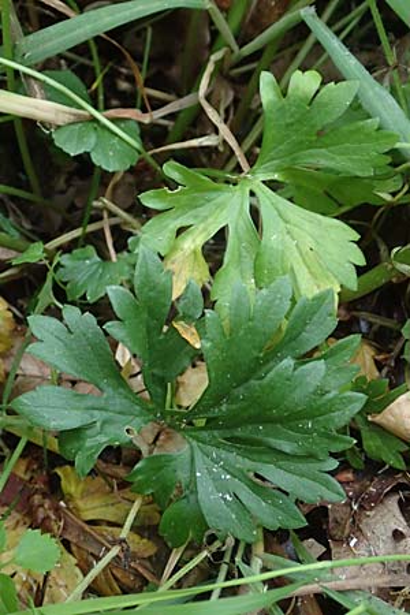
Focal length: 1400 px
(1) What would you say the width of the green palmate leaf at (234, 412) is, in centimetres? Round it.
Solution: Around 8 cm across.
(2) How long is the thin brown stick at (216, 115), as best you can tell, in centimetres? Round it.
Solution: Around 3 cm, longest side.
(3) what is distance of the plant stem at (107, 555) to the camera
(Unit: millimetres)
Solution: It's roughly 333 mm from the lens.
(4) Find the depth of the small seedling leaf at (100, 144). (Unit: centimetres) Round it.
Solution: It's 37 cm away.
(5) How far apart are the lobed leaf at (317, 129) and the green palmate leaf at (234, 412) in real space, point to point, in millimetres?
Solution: Straight line: 74 mm.
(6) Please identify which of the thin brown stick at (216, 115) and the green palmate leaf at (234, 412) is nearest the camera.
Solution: Should be the green palmate leaf.
